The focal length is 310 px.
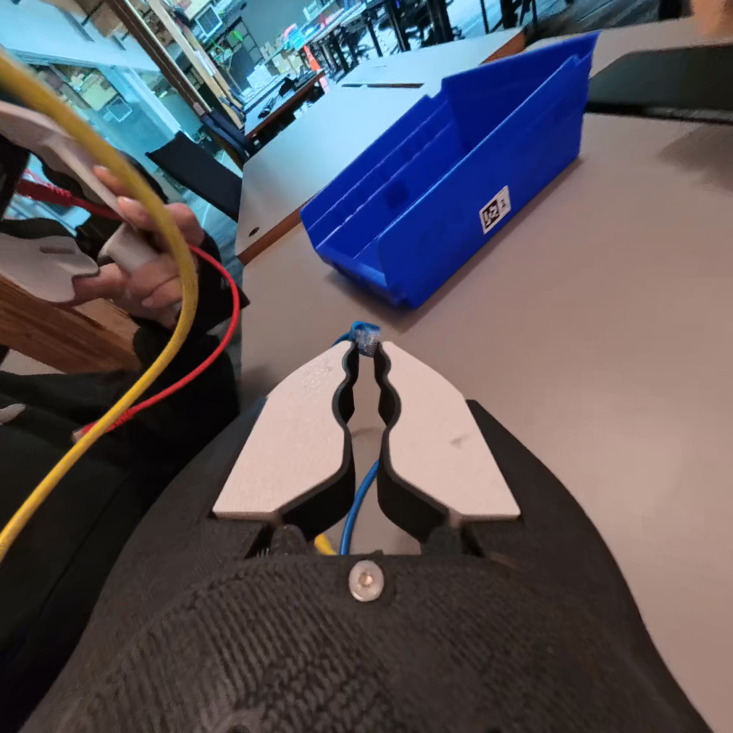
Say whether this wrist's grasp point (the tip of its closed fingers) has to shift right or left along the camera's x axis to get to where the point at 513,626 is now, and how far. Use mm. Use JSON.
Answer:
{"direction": "right", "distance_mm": 21}

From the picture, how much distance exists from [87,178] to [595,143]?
47.9 centimetres

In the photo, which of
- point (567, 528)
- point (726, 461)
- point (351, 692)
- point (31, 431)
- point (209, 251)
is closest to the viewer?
point (351, 692)

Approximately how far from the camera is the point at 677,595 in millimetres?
146

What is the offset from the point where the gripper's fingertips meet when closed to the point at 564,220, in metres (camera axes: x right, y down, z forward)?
(0.201, -0.140, 0.168)

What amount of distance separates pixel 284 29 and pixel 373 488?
704.5 centimetres

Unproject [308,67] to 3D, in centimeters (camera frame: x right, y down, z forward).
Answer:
(-88.5, -457.5, 470.4)

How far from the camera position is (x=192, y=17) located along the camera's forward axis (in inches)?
181.32

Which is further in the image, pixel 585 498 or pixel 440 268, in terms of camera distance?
pixel 440 268

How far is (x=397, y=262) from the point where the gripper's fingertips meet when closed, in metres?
0.18

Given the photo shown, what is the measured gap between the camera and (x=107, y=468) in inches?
12.43

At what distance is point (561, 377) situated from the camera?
0.23 meters

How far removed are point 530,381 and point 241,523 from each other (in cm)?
23.4

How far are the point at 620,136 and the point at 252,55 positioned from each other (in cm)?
681.4

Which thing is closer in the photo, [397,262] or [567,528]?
[567,528]

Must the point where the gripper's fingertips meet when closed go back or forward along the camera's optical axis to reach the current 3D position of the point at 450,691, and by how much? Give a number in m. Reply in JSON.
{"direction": "back", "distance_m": 0.105}

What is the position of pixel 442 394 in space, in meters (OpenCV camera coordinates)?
(0.024, 0.009, 0.097)

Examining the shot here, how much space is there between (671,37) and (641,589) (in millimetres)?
630

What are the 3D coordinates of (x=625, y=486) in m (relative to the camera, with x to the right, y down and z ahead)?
(0.149, 0.069, 0.177)

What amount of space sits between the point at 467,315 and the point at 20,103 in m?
0.34

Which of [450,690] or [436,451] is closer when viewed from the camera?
[450,690]

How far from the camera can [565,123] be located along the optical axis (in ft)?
1.03

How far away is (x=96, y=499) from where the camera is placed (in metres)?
0.28

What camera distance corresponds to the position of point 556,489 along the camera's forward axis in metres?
0.07

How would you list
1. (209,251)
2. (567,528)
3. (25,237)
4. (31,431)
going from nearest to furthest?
(567,528), (25,237), (209,251), (31,431)

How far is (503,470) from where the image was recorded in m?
0.07

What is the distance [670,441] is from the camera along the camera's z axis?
0.18 m
